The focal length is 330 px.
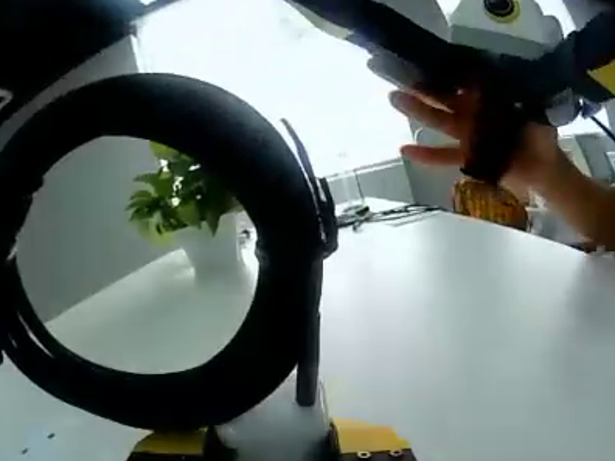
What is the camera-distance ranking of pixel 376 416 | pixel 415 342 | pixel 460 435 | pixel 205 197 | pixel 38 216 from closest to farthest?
pixel 460 435 < pixel 376 416 < pixel 415 342 < pixel 205 197 < pixel 38 216

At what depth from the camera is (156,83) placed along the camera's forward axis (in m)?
0.061

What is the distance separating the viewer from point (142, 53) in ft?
6.700

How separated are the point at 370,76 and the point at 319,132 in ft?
1.972

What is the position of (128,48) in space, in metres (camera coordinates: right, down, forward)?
(-1.337, -1.495, 2.023)

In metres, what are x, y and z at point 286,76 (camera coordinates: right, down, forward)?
(-0.119, -1.100, 2.162)

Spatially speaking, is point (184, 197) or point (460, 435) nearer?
point (460, 435)

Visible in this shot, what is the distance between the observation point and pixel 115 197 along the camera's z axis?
2.073 metres

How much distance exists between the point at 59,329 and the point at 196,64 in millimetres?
2126

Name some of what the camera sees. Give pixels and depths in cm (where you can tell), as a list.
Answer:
- potted plant (179, 213): 71.5 cm
- black cable (138, 252)

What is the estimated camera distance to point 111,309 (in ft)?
2.055

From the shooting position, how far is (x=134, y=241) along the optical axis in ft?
6.936

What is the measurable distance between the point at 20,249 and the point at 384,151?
3.011 meters

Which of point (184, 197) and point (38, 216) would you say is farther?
point (38, 216)

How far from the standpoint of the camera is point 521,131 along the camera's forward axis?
0.593 ft

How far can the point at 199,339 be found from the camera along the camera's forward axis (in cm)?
37.1

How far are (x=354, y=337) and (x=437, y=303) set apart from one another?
9.9 centimetres

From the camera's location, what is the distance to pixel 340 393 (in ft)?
0.700
